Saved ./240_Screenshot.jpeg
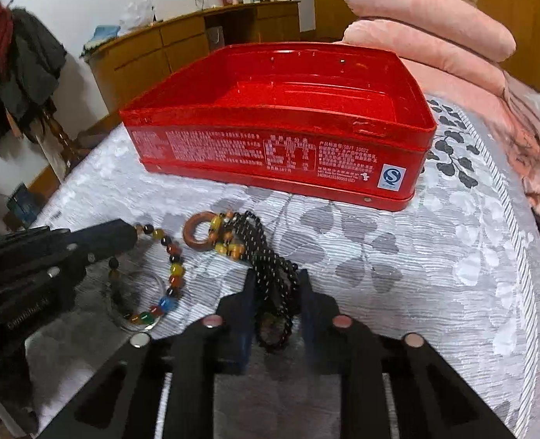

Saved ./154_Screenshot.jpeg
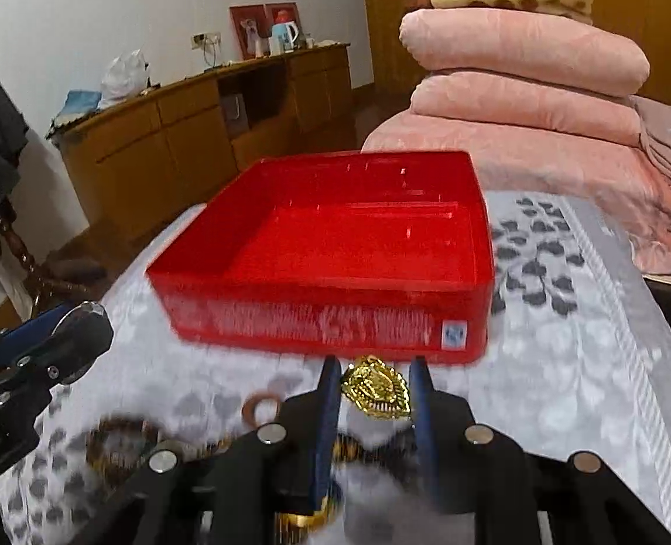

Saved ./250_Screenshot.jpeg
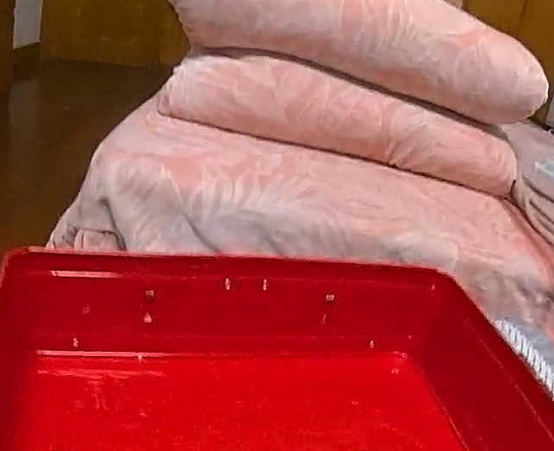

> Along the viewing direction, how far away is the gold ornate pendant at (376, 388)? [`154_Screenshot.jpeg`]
11.8cm.
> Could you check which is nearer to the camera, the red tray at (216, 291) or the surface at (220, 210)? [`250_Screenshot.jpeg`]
The red tray at (216, 291).
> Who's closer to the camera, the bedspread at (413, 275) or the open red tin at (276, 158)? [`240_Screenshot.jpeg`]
The bedspread.
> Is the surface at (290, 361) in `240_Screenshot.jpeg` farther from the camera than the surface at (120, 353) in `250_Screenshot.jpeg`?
Nope.
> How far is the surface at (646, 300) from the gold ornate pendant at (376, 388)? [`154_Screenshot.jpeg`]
26.6cm.
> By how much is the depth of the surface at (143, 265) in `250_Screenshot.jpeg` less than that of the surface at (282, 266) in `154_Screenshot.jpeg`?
8.9cm.
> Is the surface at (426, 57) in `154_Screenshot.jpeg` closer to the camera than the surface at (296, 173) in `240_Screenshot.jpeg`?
Nope.
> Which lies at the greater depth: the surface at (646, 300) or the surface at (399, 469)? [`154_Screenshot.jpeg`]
The surface at (646, 300).
